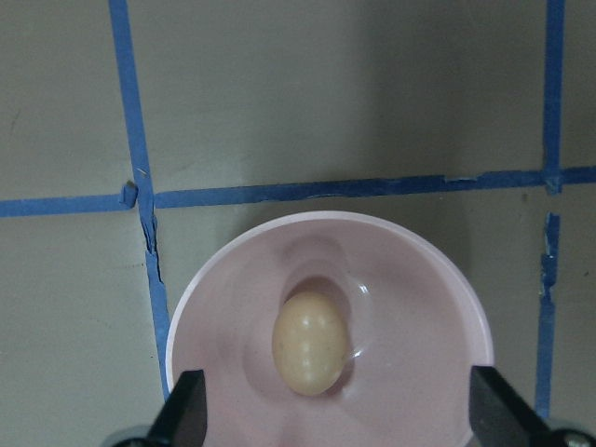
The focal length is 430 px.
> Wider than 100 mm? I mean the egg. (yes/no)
no
